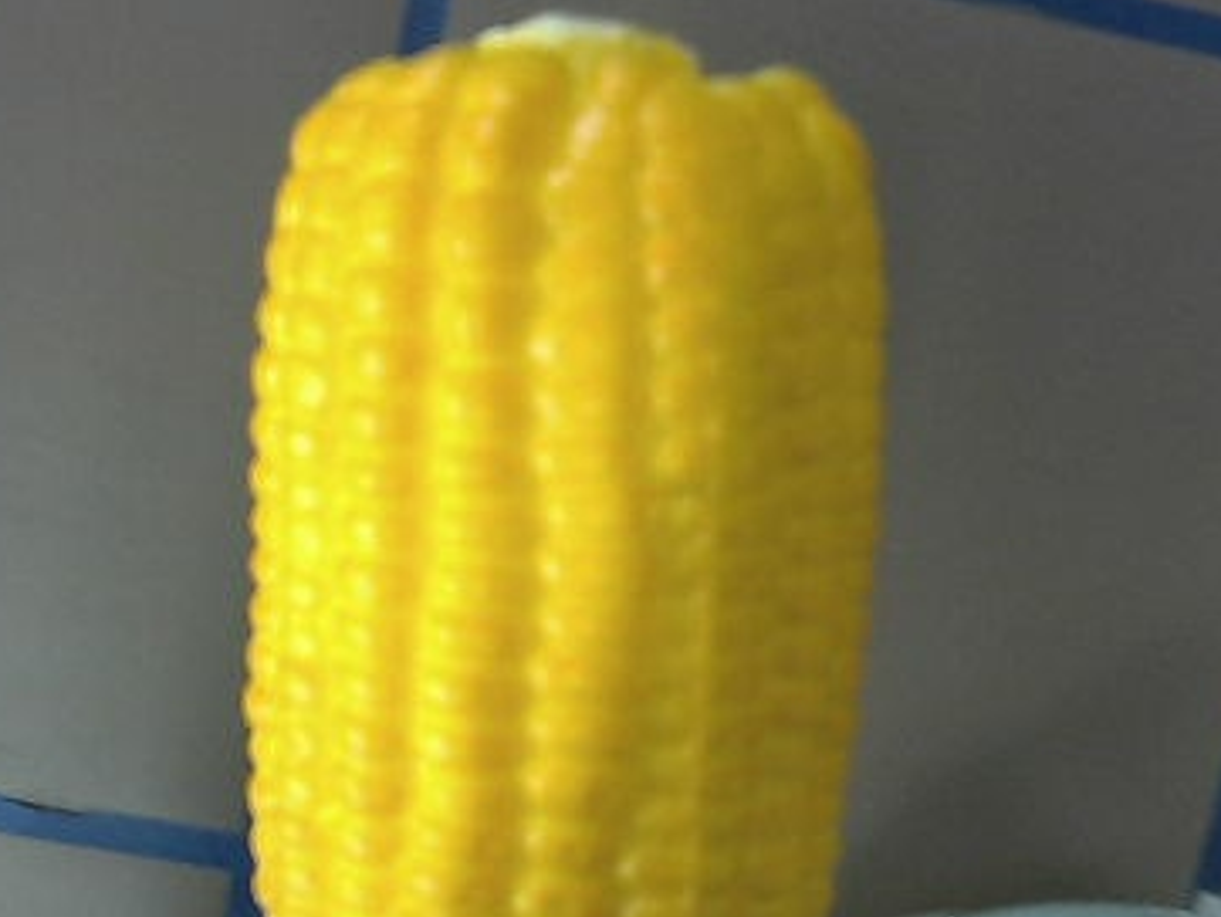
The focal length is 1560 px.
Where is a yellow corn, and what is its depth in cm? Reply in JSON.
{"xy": [569, 431], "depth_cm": 10.2}
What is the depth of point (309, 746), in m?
0.12
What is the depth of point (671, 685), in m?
0.11
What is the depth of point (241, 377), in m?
0.37
